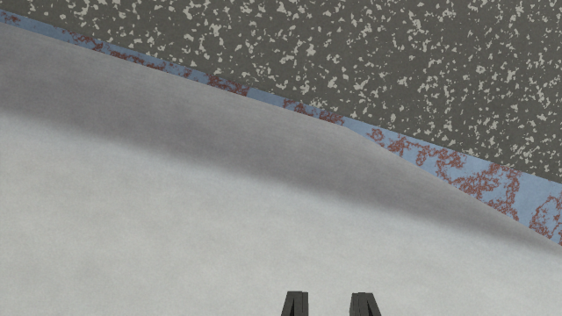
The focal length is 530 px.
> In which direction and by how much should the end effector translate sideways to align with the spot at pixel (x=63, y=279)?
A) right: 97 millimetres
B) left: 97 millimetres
B) left: 97 millimetres
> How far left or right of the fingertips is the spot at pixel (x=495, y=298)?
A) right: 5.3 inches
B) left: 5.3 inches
A) right: 5.3 inches
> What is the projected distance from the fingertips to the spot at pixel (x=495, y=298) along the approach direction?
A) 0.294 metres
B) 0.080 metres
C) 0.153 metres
C) 0.153 metres
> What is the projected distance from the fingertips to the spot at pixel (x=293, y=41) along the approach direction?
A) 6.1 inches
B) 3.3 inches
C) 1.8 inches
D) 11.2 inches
D) 11.2 inches
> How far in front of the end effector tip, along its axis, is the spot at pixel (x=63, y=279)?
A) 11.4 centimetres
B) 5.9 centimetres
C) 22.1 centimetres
B) 5.9 centimetres
